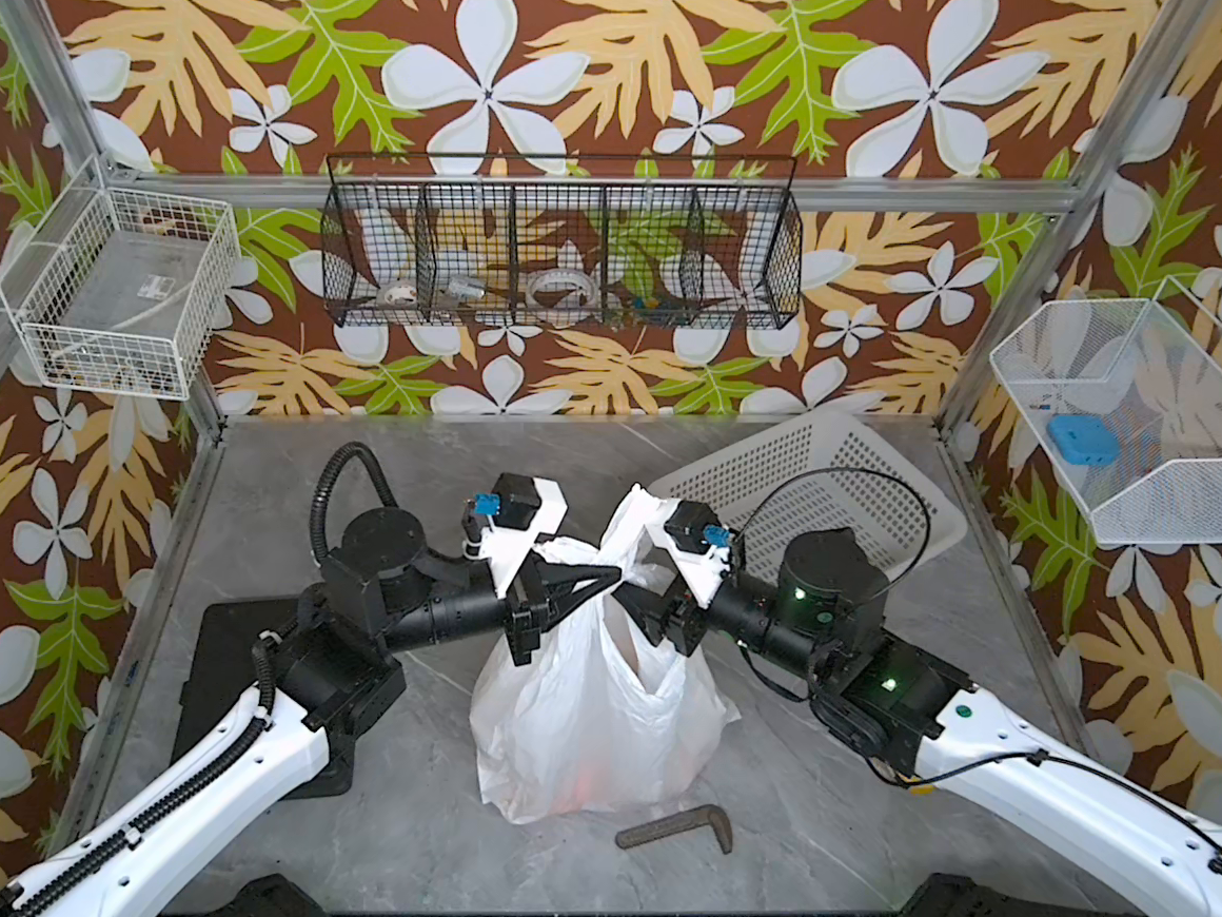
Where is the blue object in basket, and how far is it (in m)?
(1083, 440), 0.841 m
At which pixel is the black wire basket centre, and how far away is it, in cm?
(464, 238), 100.9 cm
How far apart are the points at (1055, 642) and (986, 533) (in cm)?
19.5
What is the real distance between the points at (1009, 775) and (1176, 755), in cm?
50.9
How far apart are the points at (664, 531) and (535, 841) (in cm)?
43.9
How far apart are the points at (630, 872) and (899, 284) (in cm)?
84.4
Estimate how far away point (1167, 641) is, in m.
0.827
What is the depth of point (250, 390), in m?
1.225
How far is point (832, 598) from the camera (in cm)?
52.8
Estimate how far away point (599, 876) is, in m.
0.813
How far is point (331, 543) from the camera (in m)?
0.519
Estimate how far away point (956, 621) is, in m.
1.008
